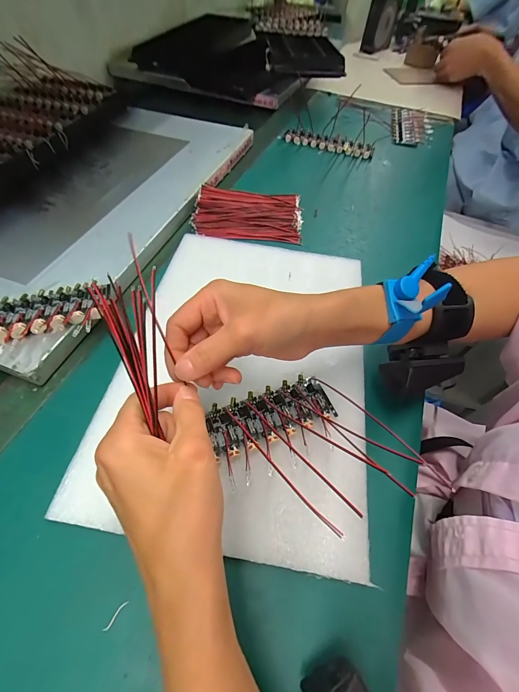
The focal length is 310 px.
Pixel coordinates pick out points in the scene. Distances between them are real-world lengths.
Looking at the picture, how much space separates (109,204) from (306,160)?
333mm

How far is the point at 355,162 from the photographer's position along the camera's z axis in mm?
542

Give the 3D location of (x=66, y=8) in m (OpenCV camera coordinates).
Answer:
(-0.380, -0.666, 0.612)

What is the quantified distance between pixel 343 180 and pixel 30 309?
485 millimetres

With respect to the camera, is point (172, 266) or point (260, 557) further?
point (172, 266)

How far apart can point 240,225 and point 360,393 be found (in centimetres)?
26.5

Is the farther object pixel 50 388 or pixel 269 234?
pixel 269 234

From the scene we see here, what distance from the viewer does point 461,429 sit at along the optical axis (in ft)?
1.239

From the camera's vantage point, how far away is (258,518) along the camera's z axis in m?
0.217

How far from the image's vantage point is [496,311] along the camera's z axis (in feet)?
0.767

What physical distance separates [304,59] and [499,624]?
0.859 meters

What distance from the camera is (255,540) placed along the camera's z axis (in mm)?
210

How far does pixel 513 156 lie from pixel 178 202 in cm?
99.3

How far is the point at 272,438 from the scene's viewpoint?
0.241m

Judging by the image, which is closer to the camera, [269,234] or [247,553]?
[247,553]

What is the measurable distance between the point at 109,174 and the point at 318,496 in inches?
19.78

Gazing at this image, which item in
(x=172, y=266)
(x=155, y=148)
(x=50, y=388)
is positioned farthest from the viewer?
(x=155, y=148)

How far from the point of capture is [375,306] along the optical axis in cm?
21.6

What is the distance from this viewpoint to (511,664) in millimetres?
135

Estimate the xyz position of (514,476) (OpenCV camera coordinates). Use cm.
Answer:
(15.2, 7.8, 18.5)

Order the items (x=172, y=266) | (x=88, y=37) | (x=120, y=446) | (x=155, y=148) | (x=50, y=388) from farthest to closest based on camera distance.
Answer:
1. (x=88, y=37)
2. (x=155, y=148)
3. (x=172, y=266)
4. (x=50, y=388)
5. (x=120, y=446)

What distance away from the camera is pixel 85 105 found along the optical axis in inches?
19.47

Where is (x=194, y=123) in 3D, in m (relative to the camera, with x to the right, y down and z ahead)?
(-0.113, -0.391, 0.546)
